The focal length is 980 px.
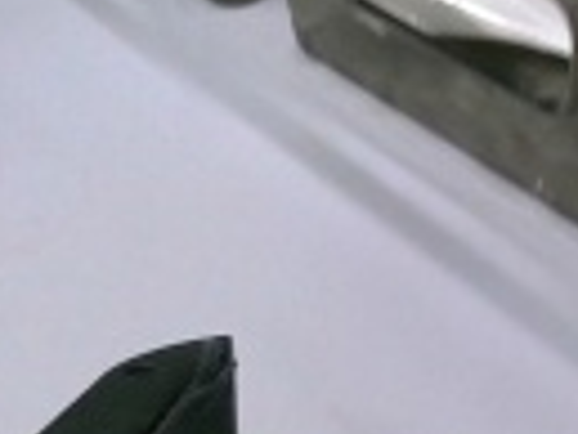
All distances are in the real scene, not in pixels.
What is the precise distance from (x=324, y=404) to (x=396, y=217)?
2.25 inches

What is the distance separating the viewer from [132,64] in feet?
1.024

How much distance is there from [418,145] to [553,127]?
0.169 ft

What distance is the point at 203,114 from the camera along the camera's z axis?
0.943 feet

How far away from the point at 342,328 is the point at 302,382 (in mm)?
16

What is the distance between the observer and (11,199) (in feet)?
0.910

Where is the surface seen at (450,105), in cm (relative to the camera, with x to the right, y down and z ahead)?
(4.1, -2.8, 24.6)

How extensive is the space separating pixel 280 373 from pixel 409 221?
0.173 ft

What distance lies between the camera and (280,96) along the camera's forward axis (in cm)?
28.8

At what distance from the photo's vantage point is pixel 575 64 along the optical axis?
19.8 cm

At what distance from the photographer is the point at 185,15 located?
0.327 metres

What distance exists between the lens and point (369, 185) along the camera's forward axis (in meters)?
0.253

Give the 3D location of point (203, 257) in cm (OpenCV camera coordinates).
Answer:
(-2.0, 1.0, 24.6)

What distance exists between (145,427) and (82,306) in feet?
0.551

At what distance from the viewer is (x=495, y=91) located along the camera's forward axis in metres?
0.226

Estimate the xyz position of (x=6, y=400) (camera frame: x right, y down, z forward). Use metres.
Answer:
(-0.060, 0.041, 0.226)

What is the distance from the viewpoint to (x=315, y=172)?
26.1cm
